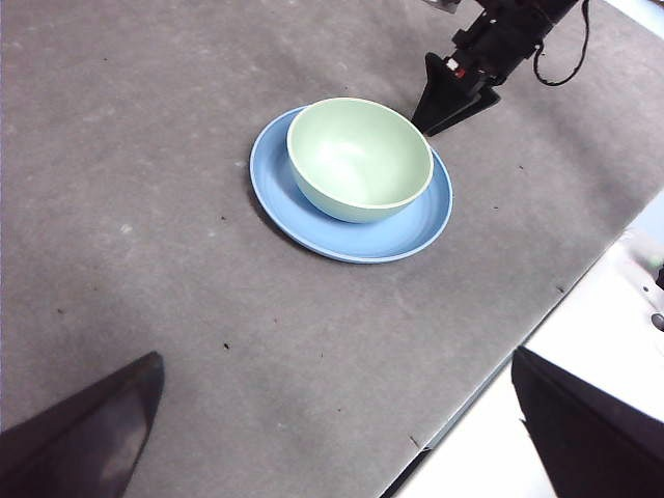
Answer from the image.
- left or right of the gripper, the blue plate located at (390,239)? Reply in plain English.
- Right, I think.
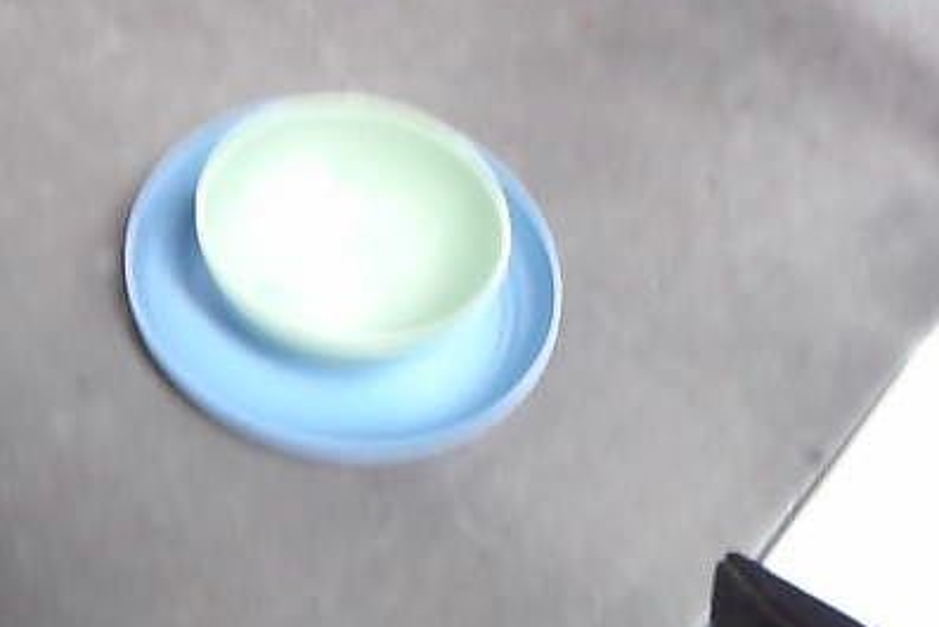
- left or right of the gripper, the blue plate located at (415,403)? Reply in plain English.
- Right, I think.
